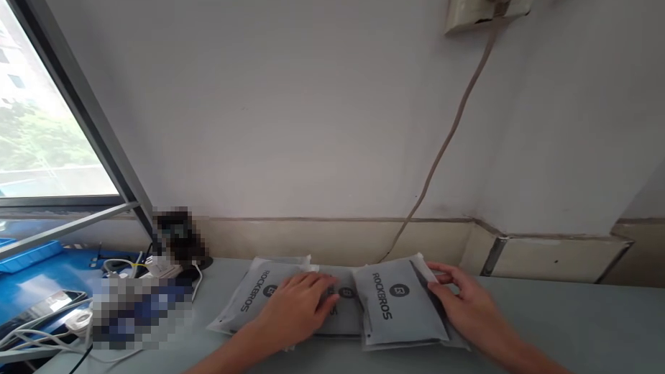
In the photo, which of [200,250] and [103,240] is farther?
[103,240]

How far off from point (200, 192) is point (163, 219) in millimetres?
118

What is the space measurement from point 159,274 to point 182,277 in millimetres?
51

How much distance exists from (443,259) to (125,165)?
2.618ft

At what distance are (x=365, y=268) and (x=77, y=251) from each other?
0.93 m

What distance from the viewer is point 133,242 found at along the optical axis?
645 millimetres

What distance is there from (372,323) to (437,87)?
19.87 inches

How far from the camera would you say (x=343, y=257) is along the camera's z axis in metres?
0.58

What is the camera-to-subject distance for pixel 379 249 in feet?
1.82

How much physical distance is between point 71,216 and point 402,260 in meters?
0.99

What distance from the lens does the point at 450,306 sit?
0.31 m

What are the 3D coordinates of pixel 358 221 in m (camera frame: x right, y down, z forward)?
(0.058, 0.111, 0.547)

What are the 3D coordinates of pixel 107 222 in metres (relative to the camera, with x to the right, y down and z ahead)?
(-0.724, 0.146, 0.607)

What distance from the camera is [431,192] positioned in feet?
1.77

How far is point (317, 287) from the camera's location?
33.3cm

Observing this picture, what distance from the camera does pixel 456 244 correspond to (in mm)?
576

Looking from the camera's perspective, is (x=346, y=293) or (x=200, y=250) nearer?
(x=346, y=293)

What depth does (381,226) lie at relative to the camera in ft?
1.78

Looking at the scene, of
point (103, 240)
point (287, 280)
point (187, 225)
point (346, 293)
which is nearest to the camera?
point (287, 280)

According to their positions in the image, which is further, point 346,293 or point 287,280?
point 346,293

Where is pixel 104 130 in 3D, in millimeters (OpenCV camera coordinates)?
(-454, -151, 404)

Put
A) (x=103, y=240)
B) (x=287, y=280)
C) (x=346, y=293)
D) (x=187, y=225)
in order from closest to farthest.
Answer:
(x=287, y=280)
(x=346, y=293)
(x=187, y=225)
(x=103, y=240)

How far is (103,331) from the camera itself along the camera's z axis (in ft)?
1.05
